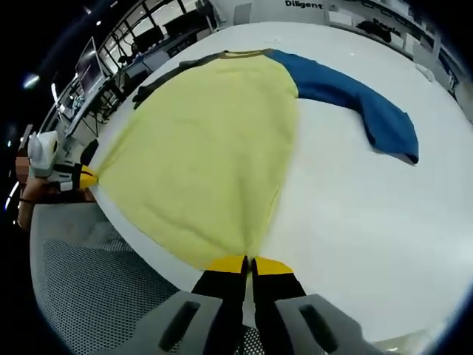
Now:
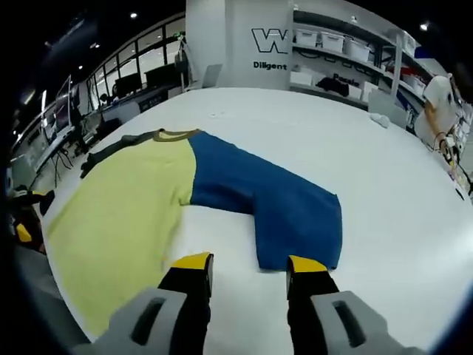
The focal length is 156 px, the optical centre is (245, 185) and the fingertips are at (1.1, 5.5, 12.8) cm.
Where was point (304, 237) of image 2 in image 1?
[397, 132]
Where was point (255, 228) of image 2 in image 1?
[363, 119]
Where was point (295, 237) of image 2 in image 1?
[392, 131]
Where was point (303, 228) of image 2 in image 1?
[394, 125]
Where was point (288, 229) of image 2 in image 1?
[386, 123]
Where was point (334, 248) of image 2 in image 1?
[415, 144]
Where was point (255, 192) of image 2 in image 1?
[357, 93]
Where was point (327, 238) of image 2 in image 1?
[410, 136]
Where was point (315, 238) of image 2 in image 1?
[403, 134]
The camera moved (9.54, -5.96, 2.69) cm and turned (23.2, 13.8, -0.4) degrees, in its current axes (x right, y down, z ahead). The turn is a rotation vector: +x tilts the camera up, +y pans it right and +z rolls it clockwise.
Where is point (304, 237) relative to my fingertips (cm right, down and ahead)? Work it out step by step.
Same point in image 1: (397, 132)
Lens distortion: too large to triangulate
Estimated depth ≈ 14.6 cm
Right of the camera ≈ 6.1 cm
Down from the camera ≈ 5.4 cm
Offset = (right, down, depth) − fingertips = (6.1, 5.4, 14.6) − (1.1, 5.5, 12.8) = (5.0, -0.1, 1.8) cm
Is that point where the fingertips would close? no
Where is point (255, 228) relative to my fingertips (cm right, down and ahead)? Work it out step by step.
Same point in image 1: (363, 119)
Lens distortion: too large to triangulate
Estimated depth ≈ 16.0 cm
Right of the camera = (x − centre x) × depth / focal length = (255 − 245) × 16.0 / 156 = 1.0 cm
Down from the camera = (y − centre y) × depth / focal length = (228 − 185) × 16.0 / 156 = 4.4 cm
Offset = (right, down, depth) − fingertips = (1.0, 4.4, 16.0) − (1.1, 5.5, 12.8) = (-0.1, -1.1, 3.2) cm
Is that point where the fingertips would close? no
